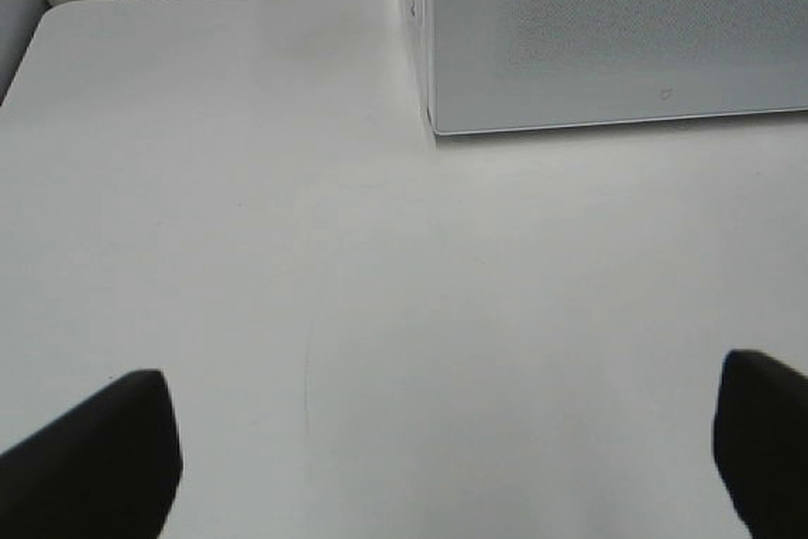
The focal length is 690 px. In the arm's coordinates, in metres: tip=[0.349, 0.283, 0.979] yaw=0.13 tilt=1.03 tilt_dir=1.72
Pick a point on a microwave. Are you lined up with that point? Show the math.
Microwave: pixel (528, 43)
Spot straight below the gripper: below the image
Gap right in the image ≈ 0.051 m
Gap up in the image ≈ 0.353 m
Image right, in the arm's axes = (cos(yaw), sin(yaw)) = (cos(0.13), sin(0.13)) = (0.992, 0.130)
Image up, in the arm's axes = (-sin(yaw), cos(yaw)) = (-0.130, 0.992)
Move = gap right × image right + gap up × image up = 0.051 × (0.992, 0.130) + 0.353 × (-0.130, 0.992) = (0.005, 0.357) m
Target = tip + move = (0.349, 0.283) + (0.005, 0.357) = (0.354, 0.640) m
Distance to move = √(0.005² + 0.357²) = 0.357 m
Lined up (within 0.02 m)? 0.357 ≥ 0.02, so no
